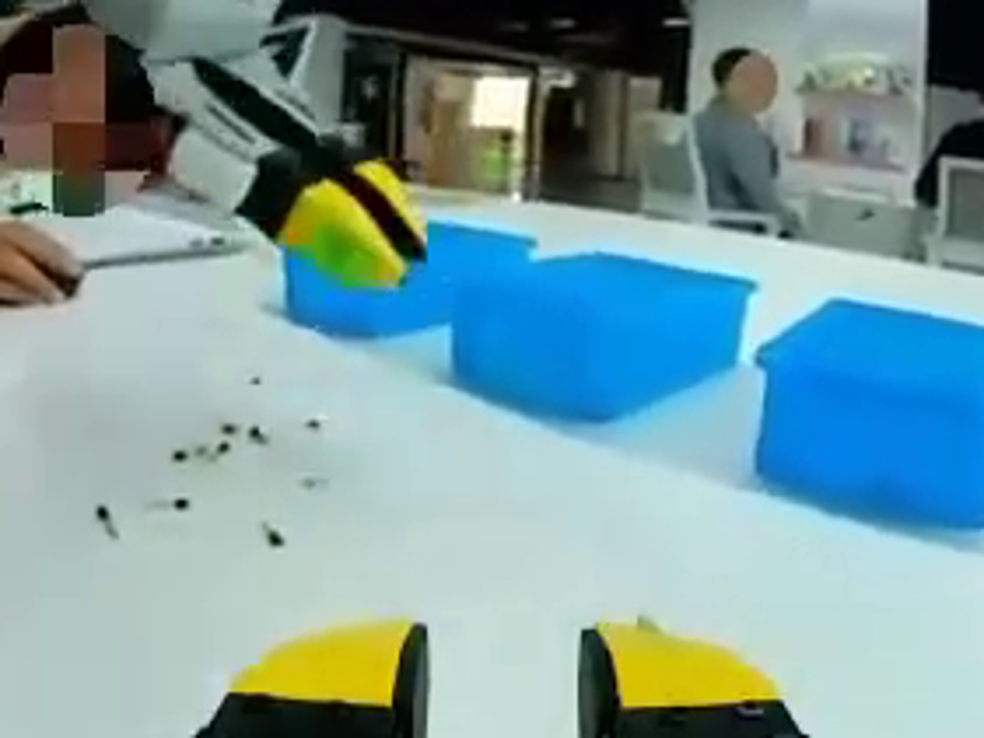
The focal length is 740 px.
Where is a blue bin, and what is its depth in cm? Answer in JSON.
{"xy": [898, 410], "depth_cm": 25.2}
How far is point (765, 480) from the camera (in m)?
0.29
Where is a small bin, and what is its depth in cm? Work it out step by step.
Pixel: (309, 299)
Edge pixels: (285, 305), (525, 256)
Size in pixels = √((525 − 285)² + (305 − 256)²) = 245 px
True size ≈ 17.8 cm
Depth = focal length × true size ÷ size in pixels = 740 × 17.8 ÷ 245 = 53.8 cm
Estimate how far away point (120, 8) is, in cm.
24.8
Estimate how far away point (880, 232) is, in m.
2.84
